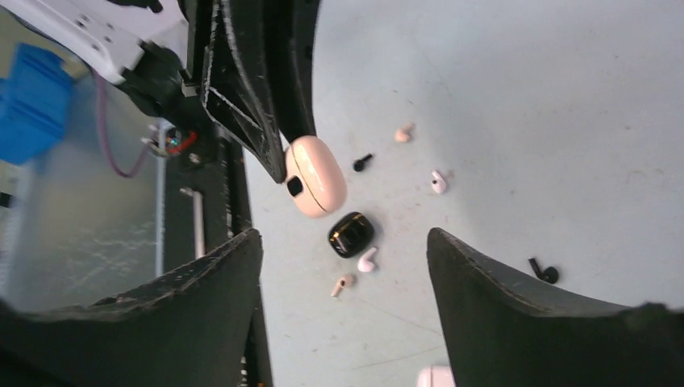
What is the depth gap between the gripper fingertips and the white earbud @ (366, 266), along the approach direction only? approximately 104 millimetres
In a straight line, how far is the pale beige charging case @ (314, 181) from the fingertips? approximately 75 millimetres
Sideways, where's the white earbud @ (366, 266) compared to the fingertips? 25 millimetres right
